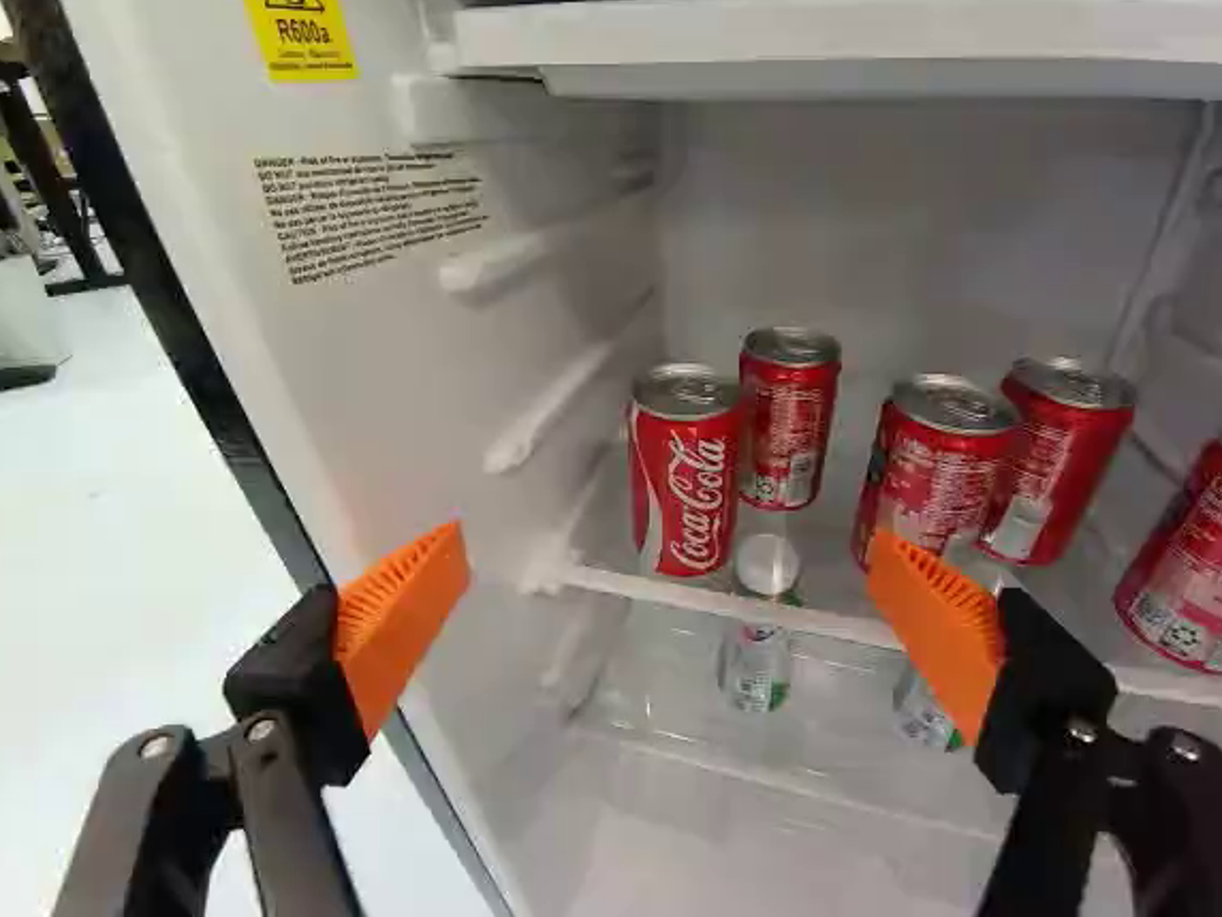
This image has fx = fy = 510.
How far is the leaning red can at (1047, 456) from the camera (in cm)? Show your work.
Real size ≈ 10.9 cm
Opposite edges: (1010, 562), (1080, 364)
Apparent size = √((1080 − 1010)² + (562 − 364)²) = 210 px
Distance = focal length × real size ÷ apparent size = 510 × 10.9 ÷ 210 = 26.5 cm
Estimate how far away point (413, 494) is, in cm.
18.8
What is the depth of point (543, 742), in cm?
33.7
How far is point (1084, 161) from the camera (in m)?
0.343
